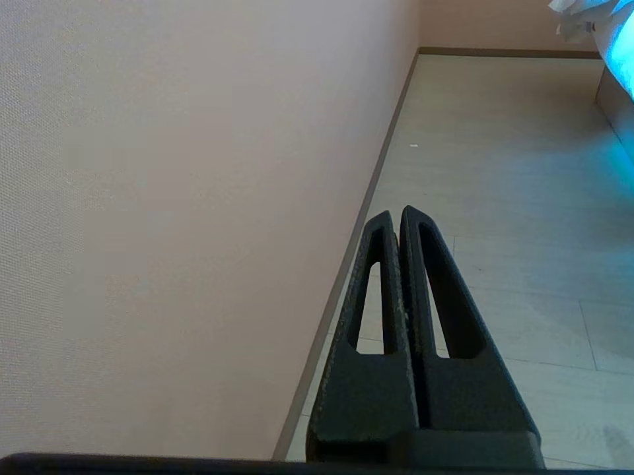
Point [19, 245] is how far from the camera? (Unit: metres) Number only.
0.258
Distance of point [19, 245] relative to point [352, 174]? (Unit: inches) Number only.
35.2
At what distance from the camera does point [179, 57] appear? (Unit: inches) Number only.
15.0
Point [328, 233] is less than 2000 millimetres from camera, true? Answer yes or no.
yes
